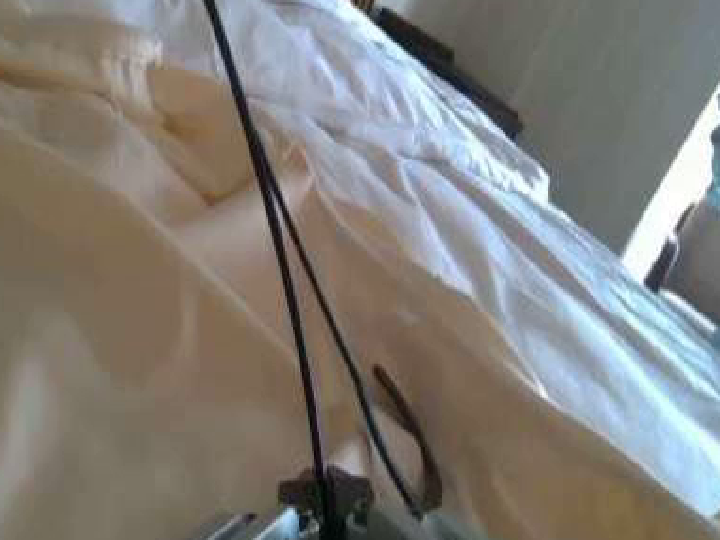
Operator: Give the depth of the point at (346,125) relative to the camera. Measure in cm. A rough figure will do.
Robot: About 74 centimetres.
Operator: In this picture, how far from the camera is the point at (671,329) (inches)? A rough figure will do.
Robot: The camera is 43 inches from the point at (671,329).
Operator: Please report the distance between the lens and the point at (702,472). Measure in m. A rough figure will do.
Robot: It's about 0.52 metres away.
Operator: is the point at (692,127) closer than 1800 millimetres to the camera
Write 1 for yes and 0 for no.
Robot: 0
